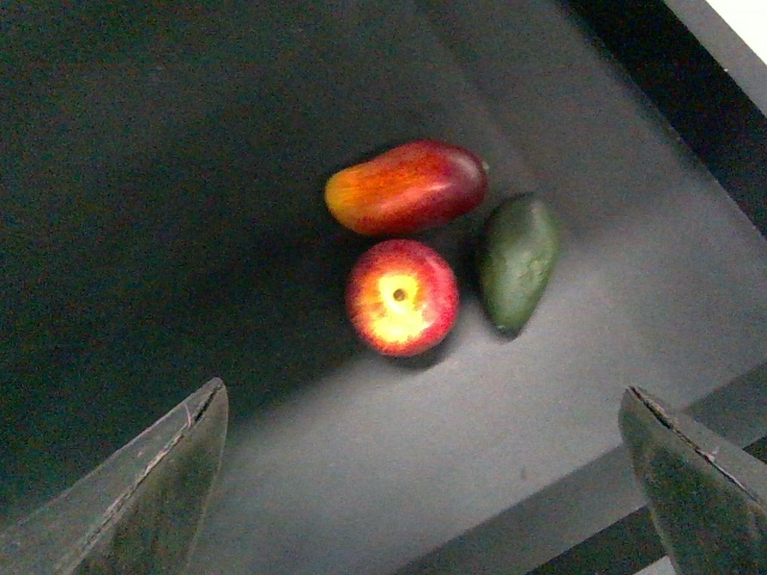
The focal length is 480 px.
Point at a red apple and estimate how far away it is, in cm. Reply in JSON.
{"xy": [402, 298], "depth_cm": 29.9}
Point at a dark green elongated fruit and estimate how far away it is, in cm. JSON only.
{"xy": [515, 262], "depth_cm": 31.5}
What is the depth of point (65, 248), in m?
0.41
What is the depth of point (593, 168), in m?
0.39
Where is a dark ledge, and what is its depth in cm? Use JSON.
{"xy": [575, 504], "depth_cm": 32.2}
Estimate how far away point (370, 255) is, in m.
0.31
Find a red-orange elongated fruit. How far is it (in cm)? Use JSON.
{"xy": [408, 187], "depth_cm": 33.0}
